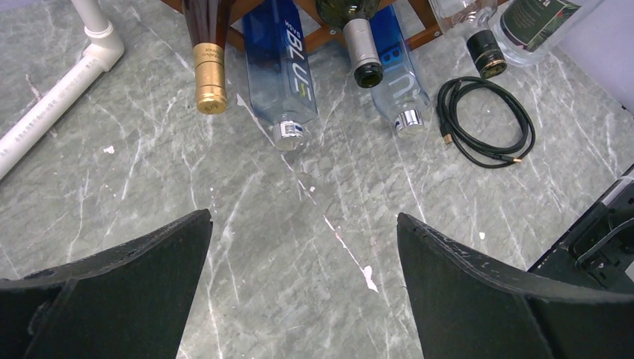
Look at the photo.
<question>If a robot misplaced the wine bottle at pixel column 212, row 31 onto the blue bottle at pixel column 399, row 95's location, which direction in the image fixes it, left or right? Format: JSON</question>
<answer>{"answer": "left"}</answer>
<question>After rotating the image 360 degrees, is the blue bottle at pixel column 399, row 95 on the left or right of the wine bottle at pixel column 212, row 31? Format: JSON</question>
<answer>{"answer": "right"}</answer>
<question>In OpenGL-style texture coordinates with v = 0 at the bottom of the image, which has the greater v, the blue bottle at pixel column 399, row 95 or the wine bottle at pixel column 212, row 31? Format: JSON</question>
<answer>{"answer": "the wine bottle"}</answer>
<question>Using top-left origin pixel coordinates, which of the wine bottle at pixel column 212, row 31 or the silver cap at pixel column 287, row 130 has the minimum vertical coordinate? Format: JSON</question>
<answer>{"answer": "the wine bottle"}</answer>
